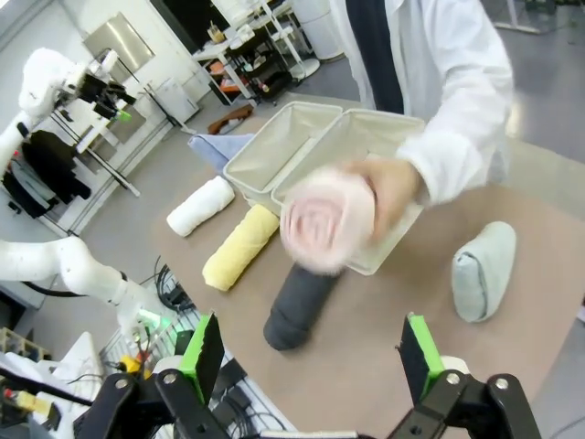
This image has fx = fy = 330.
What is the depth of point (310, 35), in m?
3.02
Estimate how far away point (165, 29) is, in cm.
355.8
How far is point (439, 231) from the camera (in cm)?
59.0
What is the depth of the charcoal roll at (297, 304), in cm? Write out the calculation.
Actual size ≈ 8.5 cm
Edge pixels: (278, 294), (318, 316)
Size in pixels = √((318 − 278)² + (316 − 294)²) = 46 px
Depth = focal length × actual size / size in pixels = 330 × 8.5 / 46 = 61.0 cm
